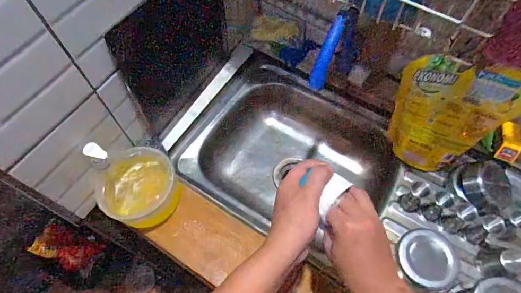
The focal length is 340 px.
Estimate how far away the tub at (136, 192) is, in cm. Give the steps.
Opposite edges: (95, 187), (180, 187)
Real span: about 16.4 cm
Span in pixels = 180 - 95 = 85 px
Depth = focal length * real span / span in pixels = 340 * 16.4 / 85 = 65.6 cm
